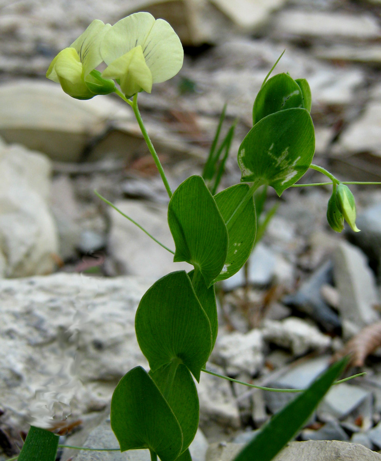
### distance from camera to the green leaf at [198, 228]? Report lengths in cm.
10.9 centimetres

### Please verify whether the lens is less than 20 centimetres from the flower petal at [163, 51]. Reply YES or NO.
YES

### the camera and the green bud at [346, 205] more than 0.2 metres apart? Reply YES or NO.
NO

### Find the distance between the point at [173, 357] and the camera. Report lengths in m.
0.116 metres

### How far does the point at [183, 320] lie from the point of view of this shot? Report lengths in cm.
10.9 centimetres

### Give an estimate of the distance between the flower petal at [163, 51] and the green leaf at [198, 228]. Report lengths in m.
0.030 metres

